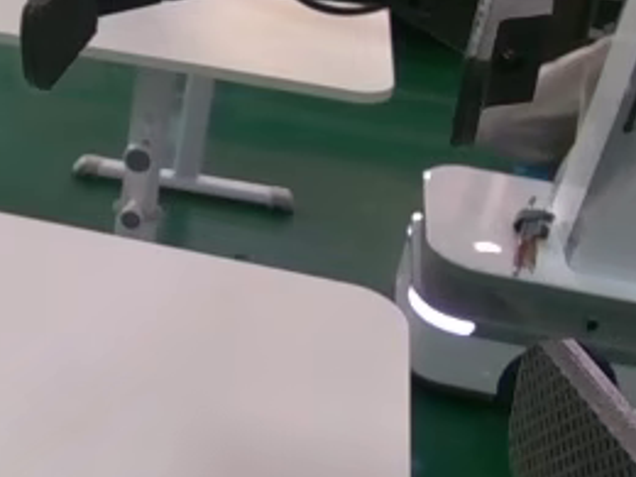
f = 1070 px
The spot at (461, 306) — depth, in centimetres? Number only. 200.8
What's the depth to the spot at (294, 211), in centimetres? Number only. 267.2
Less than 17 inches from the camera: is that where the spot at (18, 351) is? no
